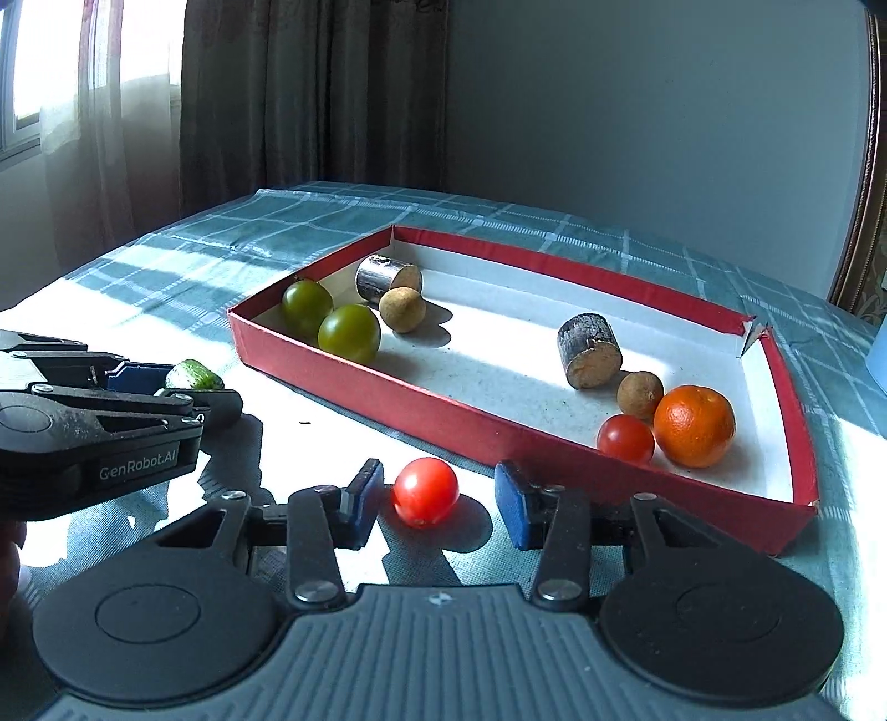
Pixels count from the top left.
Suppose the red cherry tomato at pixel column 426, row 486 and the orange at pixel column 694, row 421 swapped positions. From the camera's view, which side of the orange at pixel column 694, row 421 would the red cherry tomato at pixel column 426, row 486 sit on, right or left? right
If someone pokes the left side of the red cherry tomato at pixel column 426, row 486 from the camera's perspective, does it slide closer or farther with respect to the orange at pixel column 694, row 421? closer
